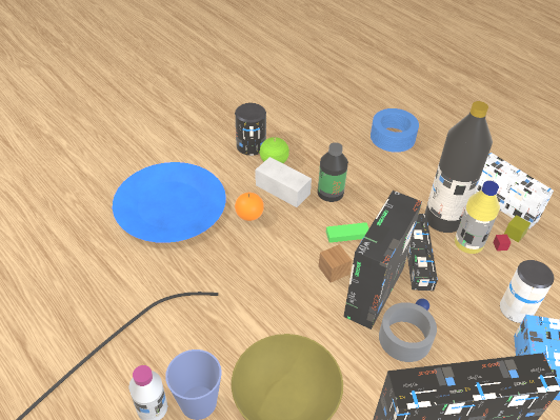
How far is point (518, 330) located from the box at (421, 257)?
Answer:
0.23m
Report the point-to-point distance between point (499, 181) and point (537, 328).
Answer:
0.38m
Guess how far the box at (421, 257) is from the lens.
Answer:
1.25m
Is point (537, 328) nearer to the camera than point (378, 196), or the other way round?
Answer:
point (537, 328)
